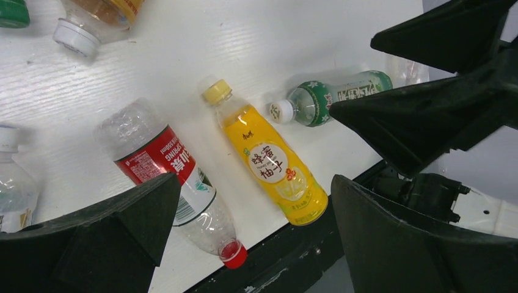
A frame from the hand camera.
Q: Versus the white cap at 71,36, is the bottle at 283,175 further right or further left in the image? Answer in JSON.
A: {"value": "right"}
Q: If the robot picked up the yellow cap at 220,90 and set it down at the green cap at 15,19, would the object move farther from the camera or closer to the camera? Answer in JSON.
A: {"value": "closer"}
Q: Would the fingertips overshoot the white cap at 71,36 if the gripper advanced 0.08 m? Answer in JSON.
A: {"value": false}
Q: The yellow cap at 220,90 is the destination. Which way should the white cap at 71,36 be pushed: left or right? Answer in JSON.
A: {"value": "right"}
